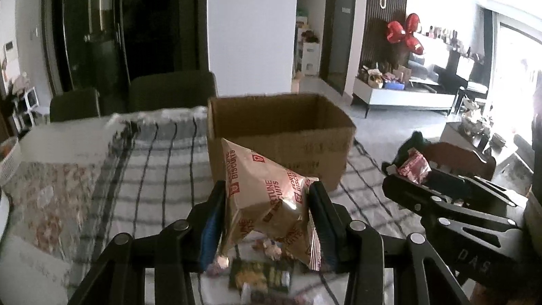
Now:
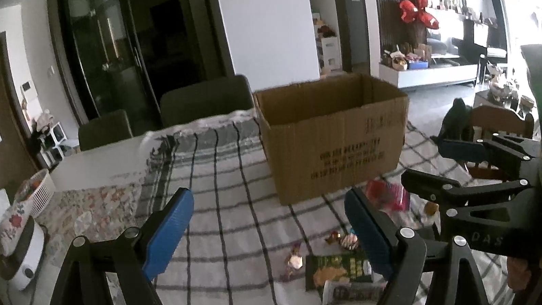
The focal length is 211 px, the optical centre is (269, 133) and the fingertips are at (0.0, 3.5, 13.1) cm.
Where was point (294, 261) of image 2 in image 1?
[221, 261]
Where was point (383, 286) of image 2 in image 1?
[297, 298]
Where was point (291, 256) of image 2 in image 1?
[218, 256]
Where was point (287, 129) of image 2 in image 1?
[225, 142]
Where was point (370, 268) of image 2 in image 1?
[288, 279]
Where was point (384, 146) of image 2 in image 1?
[323, 169]
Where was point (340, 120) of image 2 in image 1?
[276, 142]
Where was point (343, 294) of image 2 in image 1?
[259, 298]
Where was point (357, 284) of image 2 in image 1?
[274, 292]
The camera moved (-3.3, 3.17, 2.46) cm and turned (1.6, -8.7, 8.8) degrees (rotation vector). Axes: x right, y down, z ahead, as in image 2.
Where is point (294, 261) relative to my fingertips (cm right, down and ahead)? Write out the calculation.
Match in image 1: (221, 261)
Lens distortion: too large to triangulate
Estimated depth ≈ 22.8 cm
Right of the camera ≈ 3.3 cm
Down from the camera ≈ 16.1 cm
From the fingertips = (right, down, depth) − fingertips = (3.3, 16.1, 22.8) − (0.0, 3.5, 13.1) = (3.3, 12.6, 9.7) cm
Is that point where the fingertips would close? no
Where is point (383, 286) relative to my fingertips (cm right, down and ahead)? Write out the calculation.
Match in image 1: (297, 298)
Lens distortion: too large to triangulate
Estimated depth ≈ 16.7 cm
Right of the camera ≈ 13.1 cm
Down from the camera ≈ 17.6 cm
From the fingertips = (right, down, depth) − fingertips = (13.1, 17.6, 16.7) − (0.0, 3.5, 13.1) = (13.1, 14.1, 3.6) cm
Is that point where the fingertips would close? no
